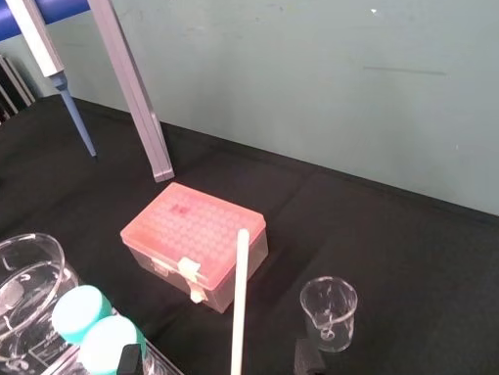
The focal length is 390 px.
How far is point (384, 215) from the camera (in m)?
0.375
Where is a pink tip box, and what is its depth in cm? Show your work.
Location: (180, 237)
Edge pixels: (169, 281), (223, 199)
Size in pixels = √((223 - 169)² + (281 - 199)²) = 98 px
Physical size ≈ 9.2 cm
Depth = focal length · physical size / size in pixels = 390 · 9.2 / 98 = 36.6 cm
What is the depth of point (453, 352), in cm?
27.7
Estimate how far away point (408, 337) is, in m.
0.292
